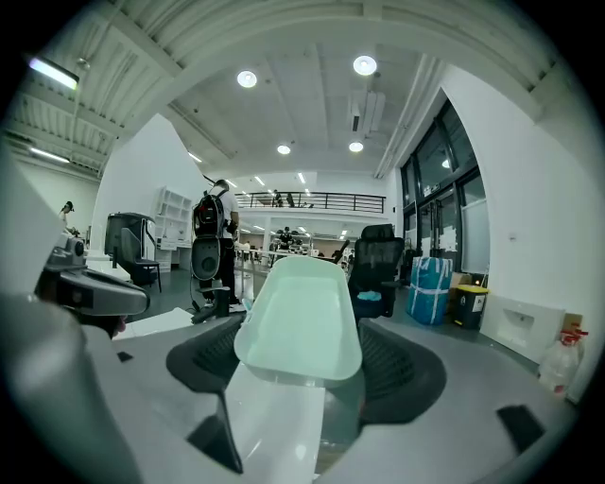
1. I'd like to know which is nearer the camera: the spot at pixel (382, 207) or the spot at pixel (408, 212).
spot at pixel (408, 212)
2. I'm checking: the spot at pixel (360, 124) further than 2 meters from the camera?
yes
3. is the spot at pixel (243, 171) further away than 3 meters from cam
yes
4. Work out how far the spot at pixel (428, 227) is from the camera's viewpoint. Give it in metres.
2.90
5. The spot at pixel (200, 182) and the spot at pixel (422, 325): which one is nearer to the camera?
spot at pixel (422, 325)
6. Distance from the spot at pixel (428, 227) to the spot at pixel (360, 124), in metres?
3.63
